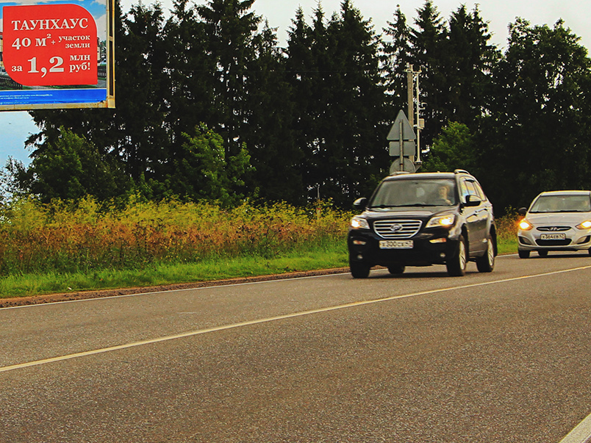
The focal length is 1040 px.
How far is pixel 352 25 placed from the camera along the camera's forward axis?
7974 cm

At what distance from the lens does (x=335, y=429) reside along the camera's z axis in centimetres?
632

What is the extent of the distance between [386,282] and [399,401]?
11.0m

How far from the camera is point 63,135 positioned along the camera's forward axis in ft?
187

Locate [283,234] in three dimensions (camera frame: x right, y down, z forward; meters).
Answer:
(-0.32, 0.34, 27.19)

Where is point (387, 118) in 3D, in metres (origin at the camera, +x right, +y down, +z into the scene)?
(6.91, -7.81, 79.42)

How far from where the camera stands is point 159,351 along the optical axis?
953 cm

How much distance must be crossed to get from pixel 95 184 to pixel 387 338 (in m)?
46.5

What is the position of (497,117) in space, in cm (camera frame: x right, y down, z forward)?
(1206, -622, 6322)

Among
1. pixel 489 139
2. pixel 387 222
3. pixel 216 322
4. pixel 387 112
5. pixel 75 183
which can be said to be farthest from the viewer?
pixel 387 112

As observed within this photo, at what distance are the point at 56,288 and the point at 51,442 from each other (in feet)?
38.1

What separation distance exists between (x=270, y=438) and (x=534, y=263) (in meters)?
19.5

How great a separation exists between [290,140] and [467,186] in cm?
5124

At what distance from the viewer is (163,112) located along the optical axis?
223 feet

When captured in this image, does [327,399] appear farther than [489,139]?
No

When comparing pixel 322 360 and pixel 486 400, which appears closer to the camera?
pixel 486 400

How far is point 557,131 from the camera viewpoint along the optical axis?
61.2m

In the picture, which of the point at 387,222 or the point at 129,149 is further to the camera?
the point at 129,149

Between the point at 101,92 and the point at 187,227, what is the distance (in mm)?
5261

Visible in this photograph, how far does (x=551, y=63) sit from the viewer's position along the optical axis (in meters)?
61.3

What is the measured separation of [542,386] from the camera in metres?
7.88

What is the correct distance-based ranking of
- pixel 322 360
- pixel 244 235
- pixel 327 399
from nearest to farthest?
pixel 327 399
pixel 322 360
pixel 244 235

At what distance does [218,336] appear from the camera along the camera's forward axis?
10551mm
